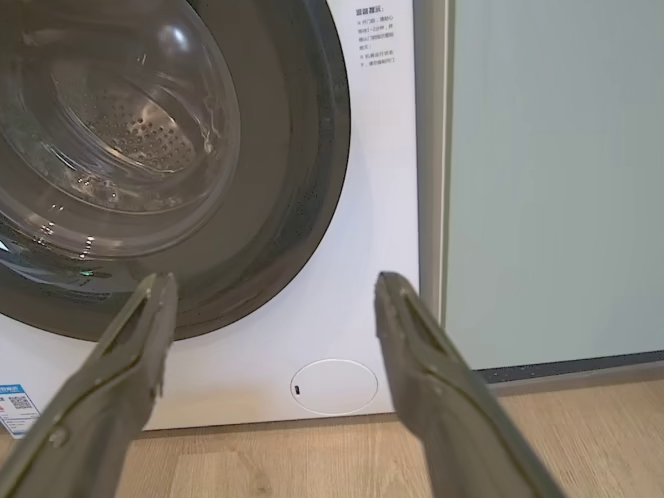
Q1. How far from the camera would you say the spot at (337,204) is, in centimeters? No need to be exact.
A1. It's about 45 cm away.

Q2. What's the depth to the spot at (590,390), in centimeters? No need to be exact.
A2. It's roughly 73 cm from the lens.

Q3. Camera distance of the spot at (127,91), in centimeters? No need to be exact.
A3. Its depth is about 44 cm.

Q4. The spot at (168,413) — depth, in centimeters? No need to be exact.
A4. The camera is 67 cm from the spot at (168,413).

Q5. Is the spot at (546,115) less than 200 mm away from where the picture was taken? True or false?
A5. False.

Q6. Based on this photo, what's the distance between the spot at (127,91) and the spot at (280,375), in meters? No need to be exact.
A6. That's roughly 0.39 m.

